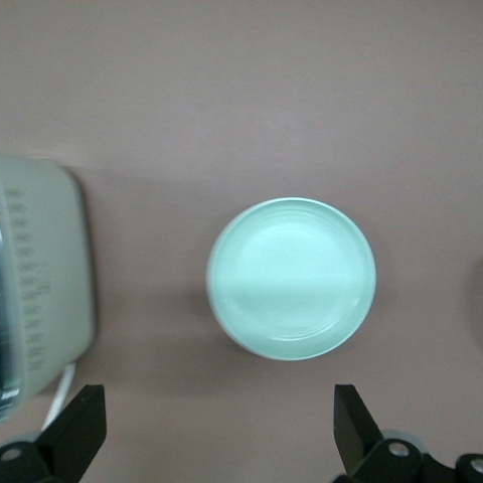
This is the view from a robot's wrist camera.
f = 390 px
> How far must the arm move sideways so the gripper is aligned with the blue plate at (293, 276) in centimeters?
right: 6.9 cm
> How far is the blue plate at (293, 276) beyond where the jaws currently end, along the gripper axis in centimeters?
32.3 cm
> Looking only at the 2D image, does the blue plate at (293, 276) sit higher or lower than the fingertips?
higher
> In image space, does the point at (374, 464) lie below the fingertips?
yes
